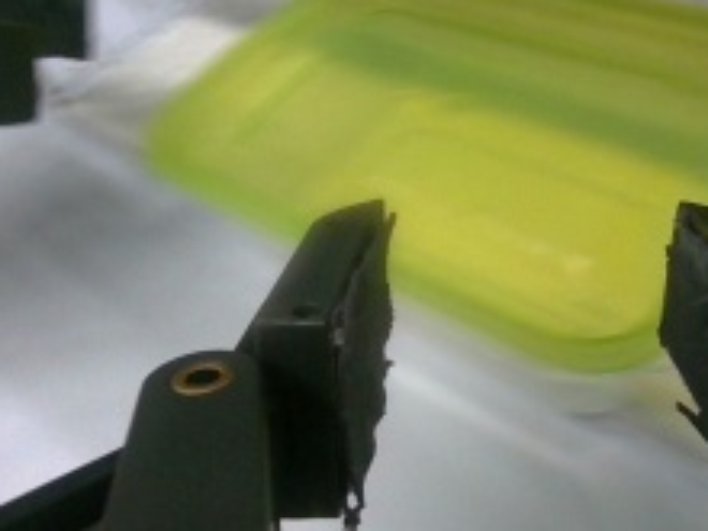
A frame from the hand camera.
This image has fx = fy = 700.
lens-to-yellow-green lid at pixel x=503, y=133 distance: 19.7 centimeters
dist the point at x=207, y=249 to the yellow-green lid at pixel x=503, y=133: 11.4 centimeters
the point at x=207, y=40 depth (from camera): 31.1 centimeters
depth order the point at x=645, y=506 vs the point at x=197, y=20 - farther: the point at x=197, y=20
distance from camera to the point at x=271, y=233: 24.9 centimeters
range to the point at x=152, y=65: 30.9 centimeters
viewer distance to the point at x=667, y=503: 16.0 centimeters
